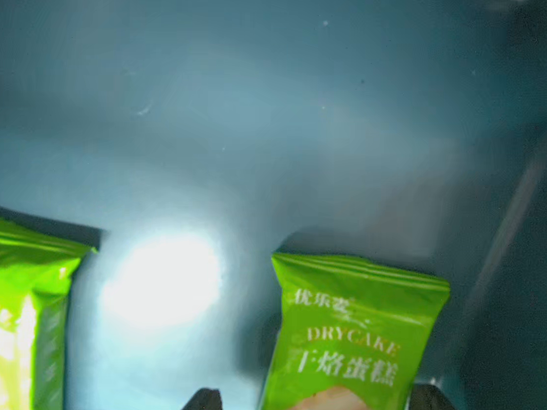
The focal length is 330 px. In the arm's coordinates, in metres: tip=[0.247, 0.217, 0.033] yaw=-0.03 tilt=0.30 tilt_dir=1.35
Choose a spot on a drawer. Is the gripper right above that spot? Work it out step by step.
Drawer: pixel (258, 80)
Where the gripper would land: (295, 378)
Offset right in the picture ≈ -0.012 m
Offset up in the picture ≈ 0.084 m
Picture right, in the arm's axes = (cos(yaw), sin(yaw)) = (cos(-0.03), sin(-0.03)) = (1.000, -0.030)
Picture up, in the arm's axes = (-sin(yaw), cos(yaw)) = (0.030, 1.000)
Move = offset right * picture right + offset up * picture up = -0.012 * (1.000, -0.030) + 0.084 * (0.030, 1.000) = (-0.009, 0.084) m
Goal = tip + move = (0.247, 0.217) + (-0.009, 0.084) = (0.238, 0.301) m
Length of the move = sqrt((-0.009)^2 + 0.084^2) = 0.084 m
Lined up (within 0.02 m)? 0.084 >= 0.02, so no
